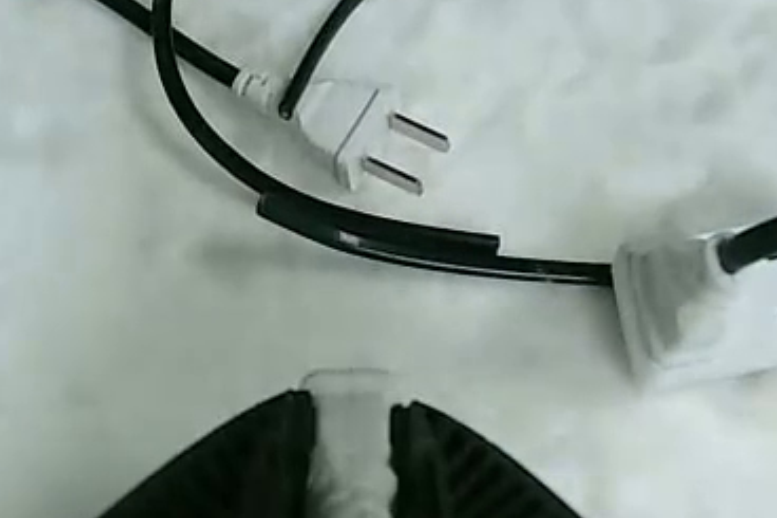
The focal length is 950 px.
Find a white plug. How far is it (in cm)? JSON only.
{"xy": [343, 485], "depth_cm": 12.0}
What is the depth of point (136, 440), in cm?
20.1
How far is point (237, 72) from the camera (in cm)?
23.3
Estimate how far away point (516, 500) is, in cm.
11.2
